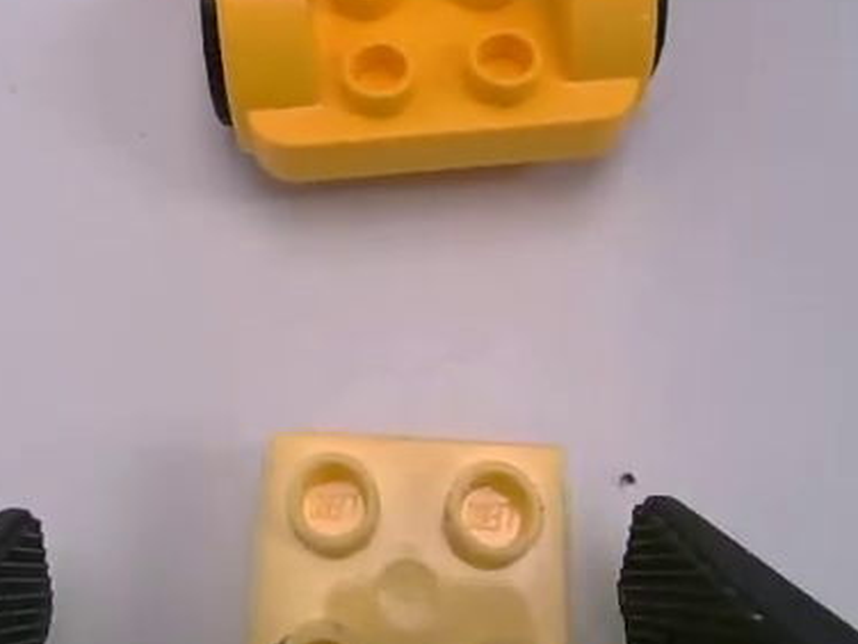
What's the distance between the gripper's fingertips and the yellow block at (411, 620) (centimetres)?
~1.1 centimetres
